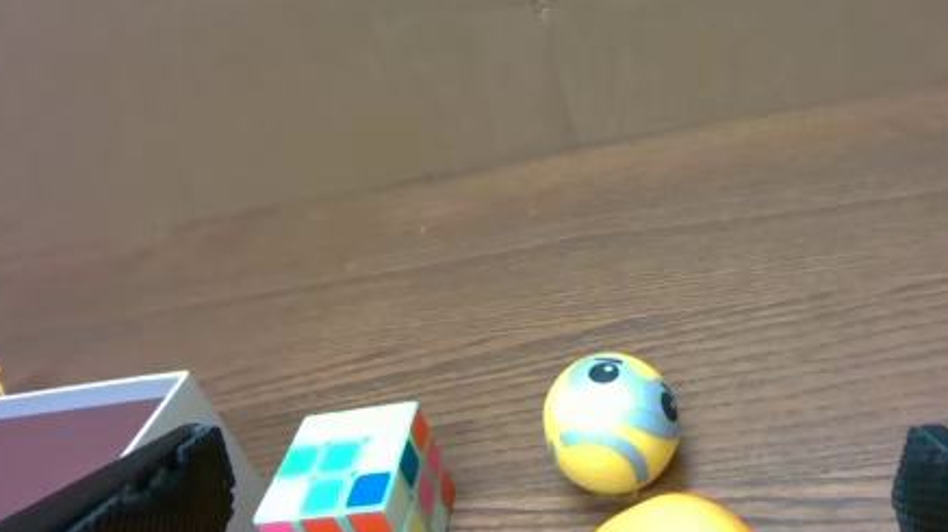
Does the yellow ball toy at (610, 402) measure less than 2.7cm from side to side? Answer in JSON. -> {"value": false}
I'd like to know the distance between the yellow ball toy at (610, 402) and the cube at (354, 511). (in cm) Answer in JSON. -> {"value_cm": 10.5}
